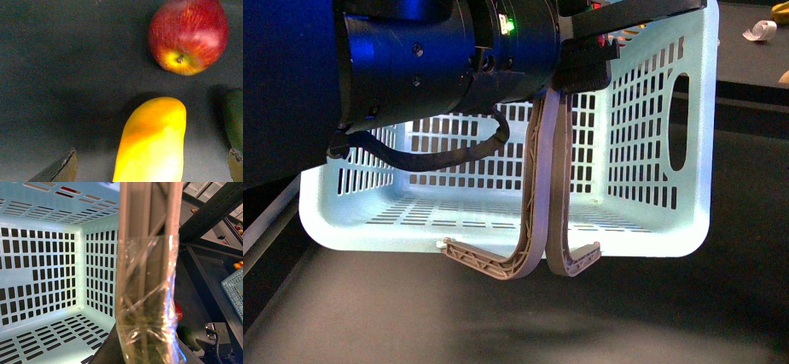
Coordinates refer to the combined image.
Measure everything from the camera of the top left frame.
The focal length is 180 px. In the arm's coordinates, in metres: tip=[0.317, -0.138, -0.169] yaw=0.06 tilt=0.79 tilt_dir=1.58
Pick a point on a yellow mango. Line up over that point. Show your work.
Yellow mango: at (150, 157)
Spot straight below the gripper: (141, 154)
Gap right in the image: about 0.007 m
Gap up in the image: about -0.002 m
Image right, in the arm's axes = (cos(yaw), sin(yaw)) = (cos(0.06), sin(0.06)) = (0.998, 0.060)
Image up, in the arm's axes = (-sin(yaw), cos(yaw)) = (-0.060, 0.998)
Move = gap right * image right + gap up * image up = 0.007 * (0.998, 0.060) + (-0.002) * (-0.060, 0.998) = (0.007, -0.002) m
Goal = tip + move = (0.317, -0.138) + (0.007, -0.002) = (0.324, -0.140) m
Distance to move = sqrt(0.007^2 + (-0.002)^2) = 0.007 m
Lined up before the move (within 0.02 m)? 0.007 < 0.02, so yes
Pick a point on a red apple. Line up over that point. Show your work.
Red apple: at (189, 34)
Spot straight below the gripper: (141, 154)
Gap right in the image: about 0.036 m
Gap up in the image: about 0.093 m
Image right, in the arm's axes = (cos(yaw), sin(yaw)) = (cos(0.06), sin(0.06)) = (0.998, 0.060)
Image up, in the arm's axes = (-sin(yaw), cos(yaw)) = (-0.060, 0.998)
Move = gap right * image right + gap up * image up = 0.036 * (0.998, 0.060) + 0.093 * (-0.060, 0.998) = (0.030, 0.095) m
Goal = tip + move = (0.317, -0.138) + (0.030, 0.095) = (0.347, -0.043) m
Distance to move = sqrt(0.030^2 + 0.095^2) = 0.100 m
Lined up before the move (within 0.02 m)? 0.100 >= 0.02, so no
